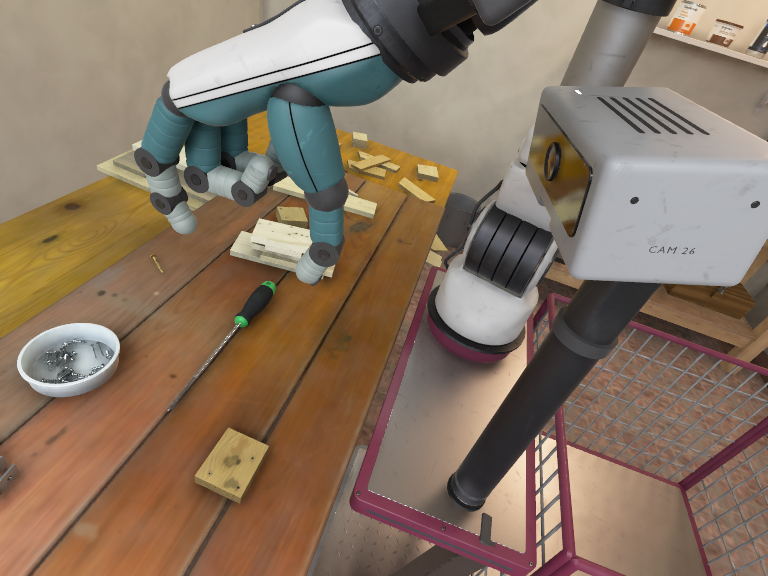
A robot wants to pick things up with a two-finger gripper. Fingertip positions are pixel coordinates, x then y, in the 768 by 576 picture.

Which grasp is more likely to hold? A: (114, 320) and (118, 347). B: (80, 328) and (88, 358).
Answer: B

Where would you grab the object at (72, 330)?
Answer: [[6, 376], [91, 356]]

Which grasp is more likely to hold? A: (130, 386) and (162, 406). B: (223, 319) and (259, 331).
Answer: B

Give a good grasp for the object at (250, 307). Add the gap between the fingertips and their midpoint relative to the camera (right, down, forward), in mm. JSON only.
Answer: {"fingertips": [[233, 312], [260, 324]], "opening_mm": 44, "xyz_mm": [-198, 44, 619]}

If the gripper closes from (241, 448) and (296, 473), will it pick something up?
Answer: No

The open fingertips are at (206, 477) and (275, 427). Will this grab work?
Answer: No

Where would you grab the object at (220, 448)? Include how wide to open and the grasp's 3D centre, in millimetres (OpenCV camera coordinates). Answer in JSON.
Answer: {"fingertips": [[202, 452], [265, 479]], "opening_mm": 75, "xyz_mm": [-160, 190, 456]}

